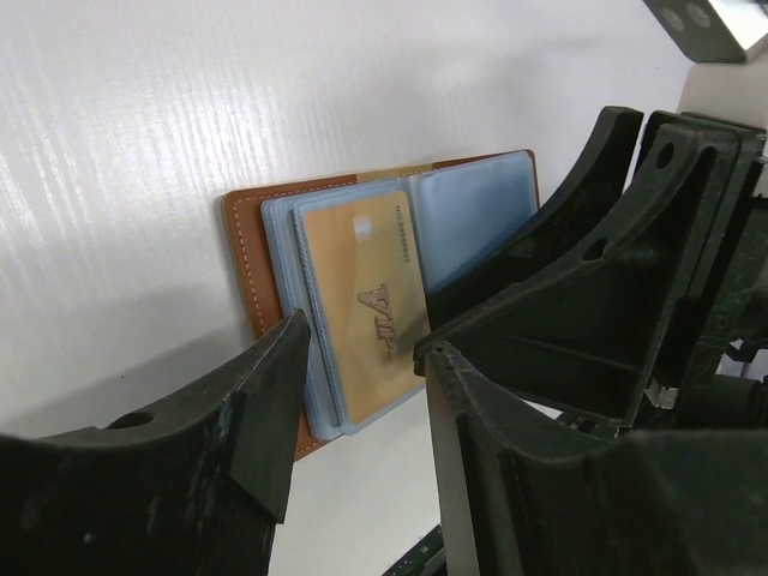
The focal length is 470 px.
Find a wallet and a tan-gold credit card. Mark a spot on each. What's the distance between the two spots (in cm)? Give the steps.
Wallet: at (244, 204), depth ≈ 16.6 cm
Tan-gold credit card: at (361, 243), depth ≈ 18.6 cm
Gap across the image ≈ 4.2 cm
Depth gap = 18.6 - 16.6 = 2.0 cm
Straight-line distance = √(gap across the image² + depth gap²) = √(4.2² + 2.0²) = 4.7 cm
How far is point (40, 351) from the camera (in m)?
0.133
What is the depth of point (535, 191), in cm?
23.2
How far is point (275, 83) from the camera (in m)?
0.174
